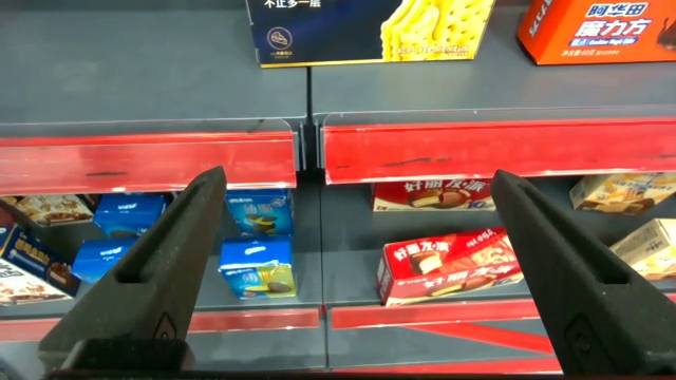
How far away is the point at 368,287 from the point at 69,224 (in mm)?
538

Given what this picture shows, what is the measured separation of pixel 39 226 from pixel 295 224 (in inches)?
17.79

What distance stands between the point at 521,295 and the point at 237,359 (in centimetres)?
47.3

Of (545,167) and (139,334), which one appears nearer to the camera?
(139,334)

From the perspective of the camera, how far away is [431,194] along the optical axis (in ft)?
1.96

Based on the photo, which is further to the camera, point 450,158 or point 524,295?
point 524,295

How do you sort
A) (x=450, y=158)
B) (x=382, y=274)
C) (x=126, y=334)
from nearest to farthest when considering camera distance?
(x=126, y=334) → (x=450, y=158) → (x=382, y=274)

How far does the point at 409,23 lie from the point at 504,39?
9.4cm

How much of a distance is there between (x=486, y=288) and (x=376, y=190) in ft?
0.78

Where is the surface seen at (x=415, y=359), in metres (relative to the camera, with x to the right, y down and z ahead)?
(0.129, 0.276, 0.555)

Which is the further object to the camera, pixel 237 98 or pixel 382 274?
pixel 382 274

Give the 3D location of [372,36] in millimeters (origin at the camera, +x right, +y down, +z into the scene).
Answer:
(25, -104, 233)

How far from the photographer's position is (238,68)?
24.8 centimetres

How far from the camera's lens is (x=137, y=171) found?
0.22m

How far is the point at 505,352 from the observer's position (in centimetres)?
55.9

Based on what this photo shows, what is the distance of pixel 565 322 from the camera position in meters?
0.09

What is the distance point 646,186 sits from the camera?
0.56 metres

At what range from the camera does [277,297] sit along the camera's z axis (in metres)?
0.54

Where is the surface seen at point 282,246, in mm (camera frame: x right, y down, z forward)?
(-71, 76, 458)

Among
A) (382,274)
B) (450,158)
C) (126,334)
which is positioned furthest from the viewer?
(382,274)

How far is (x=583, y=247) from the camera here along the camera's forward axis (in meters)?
0.09

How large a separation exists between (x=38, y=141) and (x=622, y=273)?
290 millimetres

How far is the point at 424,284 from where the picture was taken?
0.49 m
